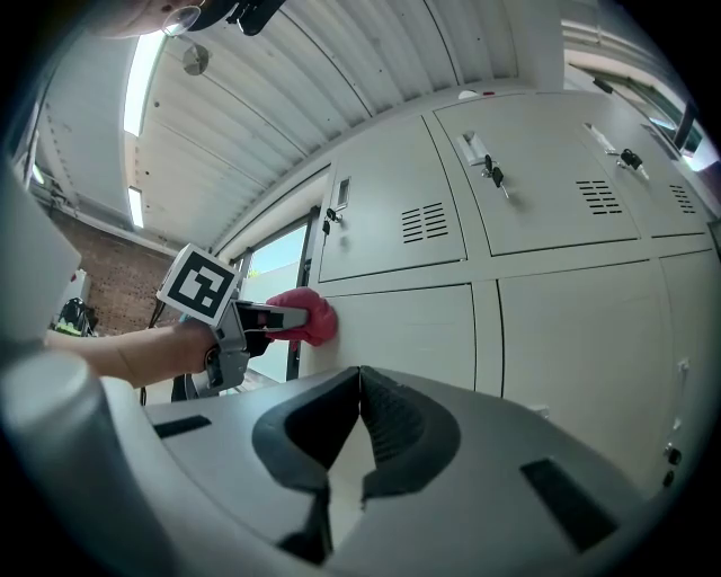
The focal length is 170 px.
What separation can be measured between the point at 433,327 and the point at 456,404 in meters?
0.147

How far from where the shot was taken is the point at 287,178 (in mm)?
1463

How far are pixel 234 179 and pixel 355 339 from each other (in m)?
2.340

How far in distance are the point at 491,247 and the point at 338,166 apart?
0.448 meters

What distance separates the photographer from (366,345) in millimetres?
243

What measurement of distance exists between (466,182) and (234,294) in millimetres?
362

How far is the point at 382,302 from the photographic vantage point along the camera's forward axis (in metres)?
0.248

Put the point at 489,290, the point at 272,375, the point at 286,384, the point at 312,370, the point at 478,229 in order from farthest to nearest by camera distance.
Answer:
the point at 272,375, the point at 312,370, the point at 478,229, the point at 489,290, the point at 286,384

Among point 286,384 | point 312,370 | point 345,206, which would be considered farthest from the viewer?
point 345,206

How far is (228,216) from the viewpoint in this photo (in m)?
2.118

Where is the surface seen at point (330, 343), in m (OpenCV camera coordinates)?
(-0.052, 0.097, 0.278)

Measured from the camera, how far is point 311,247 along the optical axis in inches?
59.73

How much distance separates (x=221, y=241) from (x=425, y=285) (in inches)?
141.50

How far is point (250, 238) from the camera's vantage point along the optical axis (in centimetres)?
223.6

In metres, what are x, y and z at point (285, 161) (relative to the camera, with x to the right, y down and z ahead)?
(-0.761, -1.255, 1.409)

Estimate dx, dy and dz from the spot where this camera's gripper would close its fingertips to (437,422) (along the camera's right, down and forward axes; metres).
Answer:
(0.036, -0.001, -0.055)

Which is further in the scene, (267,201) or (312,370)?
(267,201)

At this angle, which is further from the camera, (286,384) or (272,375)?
(272,375)

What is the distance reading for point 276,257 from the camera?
2005mm

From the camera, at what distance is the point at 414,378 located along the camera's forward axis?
0.090m

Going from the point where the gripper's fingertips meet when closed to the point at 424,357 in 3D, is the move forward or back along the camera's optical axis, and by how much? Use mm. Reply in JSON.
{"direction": "forward", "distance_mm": 89}

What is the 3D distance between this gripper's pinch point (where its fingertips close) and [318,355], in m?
0.204

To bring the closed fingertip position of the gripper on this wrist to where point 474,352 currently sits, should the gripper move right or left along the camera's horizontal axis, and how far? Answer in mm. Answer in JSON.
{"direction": "right", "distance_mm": 137}

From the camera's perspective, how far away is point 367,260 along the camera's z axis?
11.12 inches

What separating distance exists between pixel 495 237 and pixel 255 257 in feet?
9.610

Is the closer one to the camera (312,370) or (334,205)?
(312,370)

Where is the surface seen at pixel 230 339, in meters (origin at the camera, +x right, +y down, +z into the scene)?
(-0.136, 0.056, 0.148)
